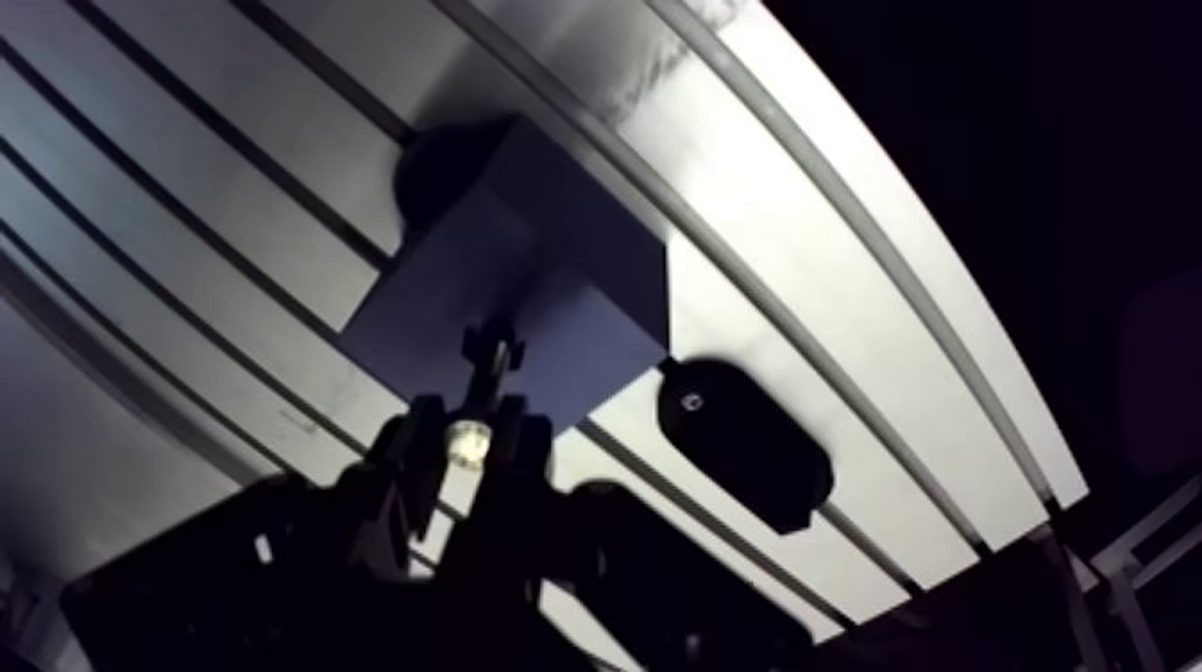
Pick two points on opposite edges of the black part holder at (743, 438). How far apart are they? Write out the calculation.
Actual size ~ 4.4 cm
Opposite edges: (707, 475), (776, 401)
Size in pixels = sqrt((776 - 707)**2 + (475 - 401)**2) = 101 px
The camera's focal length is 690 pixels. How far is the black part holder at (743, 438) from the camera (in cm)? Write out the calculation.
Depth = focal length * actual size / size in pixels = 690 * 4.4 / 101 = 30.1 cm
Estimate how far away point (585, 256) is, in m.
0.196
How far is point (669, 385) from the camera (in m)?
0.285
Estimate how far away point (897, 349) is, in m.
0.273
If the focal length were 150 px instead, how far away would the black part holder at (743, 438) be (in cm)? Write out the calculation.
Depth = focal length * actual size / size in pixels = 150 * 4.4 / 101 = 6.5 cm
